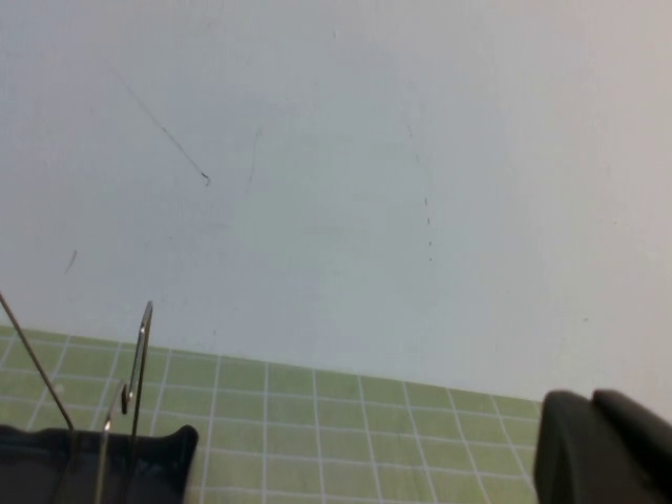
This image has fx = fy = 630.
what's the gap in depth from point (407, 80) to point (249, 333) Approx. 0.106 m.
Is point (151, 182) more than 1 m from where the picture was taken? No.
the depth at point (258, 413)? Approx. 0.581 m.
Please estimate how far point (258, 413) lies from point (407, 80). Approx. 0.320 m.
Tell me the distance from the camera to point (153, 363). Approx. 0.611 m.
